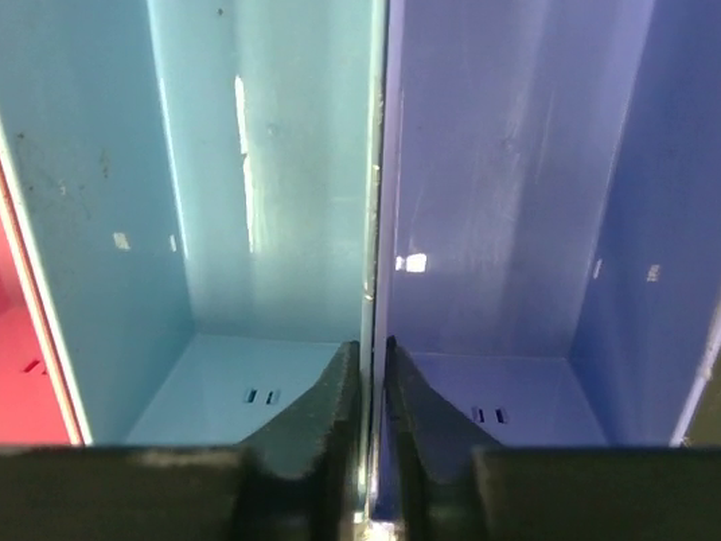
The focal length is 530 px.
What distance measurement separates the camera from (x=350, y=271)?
185 millimetres

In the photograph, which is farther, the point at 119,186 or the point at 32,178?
the point at 119,186

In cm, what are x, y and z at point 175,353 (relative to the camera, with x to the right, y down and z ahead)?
(-6.7, 3.0, 19.3)

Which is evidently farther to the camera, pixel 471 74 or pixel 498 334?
pixel 498 334

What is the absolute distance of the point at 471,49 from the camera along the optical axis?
0.498ft

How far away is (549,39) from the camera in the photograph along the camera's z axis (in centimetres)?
14.9

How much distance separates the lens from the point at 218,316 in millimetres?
201

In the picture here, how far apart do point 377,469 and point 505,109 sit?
0.357 ft

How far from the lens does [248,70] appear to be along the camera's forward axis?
16.0cm

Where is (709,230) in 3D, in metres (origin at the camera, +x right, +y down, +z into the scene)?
(0.080, -0.009, 0.117)

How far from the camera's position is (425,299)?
0.611 ft

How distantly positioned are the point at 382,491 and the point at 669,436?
0.075m

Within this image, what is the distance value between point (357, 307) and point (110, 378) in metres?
0.083

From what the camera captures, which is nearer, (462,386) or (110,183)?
(110,183)

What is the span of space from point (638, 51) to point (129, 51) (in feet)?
0.474

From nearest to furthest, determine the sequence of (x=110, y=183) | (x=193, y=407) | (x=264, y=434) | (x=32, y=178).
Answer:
(x=264, y=434) < (x=32, y=178) < (x=110, y=183) < (x=193, y=407)

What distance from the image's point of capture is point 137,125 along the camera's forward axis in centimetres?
16.0

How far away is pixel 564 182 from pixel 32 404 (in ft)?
0.611

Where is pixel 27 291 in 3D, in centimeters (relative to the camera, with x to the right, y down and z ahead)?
(-8.1, 0.5, 12.9)

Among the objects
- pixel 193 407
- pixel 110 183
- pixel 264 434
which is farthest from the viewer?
pixel 193 407

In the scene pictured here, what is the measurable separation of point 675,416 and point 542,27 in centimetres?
11.0

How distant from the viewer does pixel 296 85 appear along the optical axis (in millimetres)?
160

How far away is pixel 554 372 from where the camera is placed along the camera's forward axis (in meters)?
0.185
